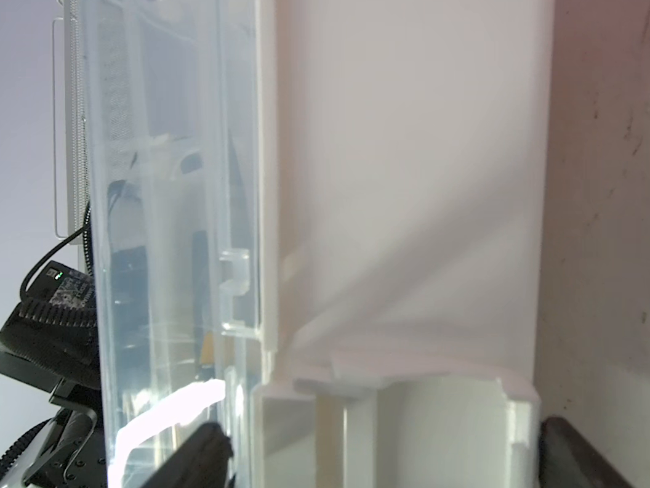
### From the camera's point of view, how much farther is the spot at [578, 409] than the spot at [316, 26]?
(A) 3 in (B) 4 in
A

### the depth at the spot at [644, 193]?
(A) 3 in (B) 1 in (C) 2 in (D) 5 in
D

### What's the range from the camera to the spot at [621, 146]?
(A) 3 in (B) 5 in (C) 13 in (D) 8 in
B

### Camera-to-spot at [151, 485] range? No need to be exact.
3 in

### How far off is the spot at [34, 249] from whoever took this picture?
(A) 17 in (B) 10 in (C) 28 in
C

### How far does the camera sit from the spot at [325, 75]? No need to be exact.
3 in

